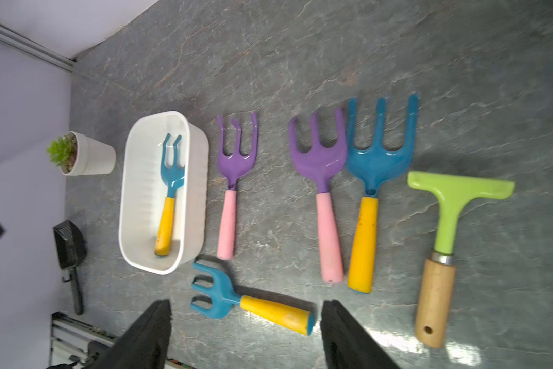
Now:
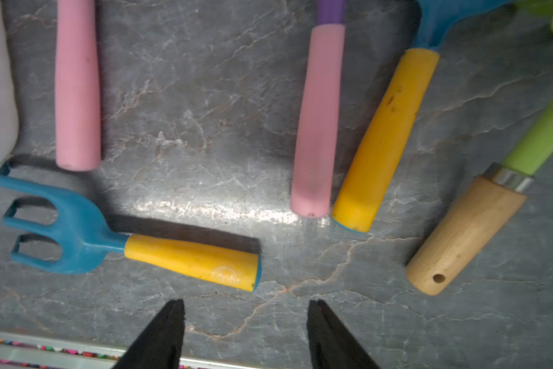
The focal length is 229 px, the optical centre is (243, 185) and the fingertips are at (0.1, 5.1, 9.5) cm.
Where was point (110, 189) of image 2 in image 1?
[235, 271]
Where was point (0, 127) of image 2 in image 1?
[197, 243]
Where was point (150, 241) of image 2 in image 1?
[252, 299]
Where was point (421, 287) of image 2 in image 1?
[422, 339]
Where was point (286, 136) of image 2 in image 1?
[317, 240]
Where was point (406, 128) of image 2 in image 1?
[371, 232]
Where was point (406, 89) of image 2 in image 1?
[365, 214]
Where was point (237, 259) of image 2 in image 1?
[297, 311]
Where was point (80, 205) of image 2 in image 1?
[223, 277]
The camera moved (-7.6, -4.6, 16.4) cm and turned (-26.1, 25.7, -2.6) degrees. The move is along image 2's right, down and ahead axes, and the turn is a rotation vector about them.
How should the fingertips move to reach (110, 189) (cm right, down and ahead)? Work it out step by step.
Same point in image 1: (235, 271)
Lens distortion: small, but non-square pixels can throw off triangulation
Depth: about 18.1 cm
Right of the camera = (x - centre x) * depth / focal length = (110 - 243) * 18.1 / 229 = -10.5 cm
Down from the camera = (y - centre y) * depth / focal length = (189 - 185) * 18.1 / 229 = 0.3 cm
From the fingertips = (right, down, depth) - fingertips = (-10.5, 0.3, 18.1) - (0.1, 5.1, 9.5) = (-10.6, -4.8, 8.6) cm
Between the fingers? no
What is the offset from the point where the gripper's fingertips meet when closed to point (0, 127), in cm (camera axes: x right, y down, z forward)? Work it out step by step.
Same point in image 1: (197, 243)
Lens distortion: small
Without the rotation = (197, 243) rotated by (26.1, -25.7, 2.6) degrees = (69, 130)
Disparity in x = 69 - 0 = 69 px
Pixels from centre = 69 - 243 = -174 px
Depth = (focal length * move right - pixels from centre * move ahead) / disparity = (229 * (-7.6) - (-174) * 16.4) / 69 = (-1740.4 - (-2853.6)) / 69 = 1113.2 / 69 = 16.1 cm
Right of the camera: about -17.1 cm
Down from the camera: about -3.8 cm
From the fingertips = (right, down, depth) - fingertips = (-17.1, -3.8, 16.1) - (0.1, 5.1, 9.5) = (-17.2, -8.9, 6.6) cm
Between the fingers? no
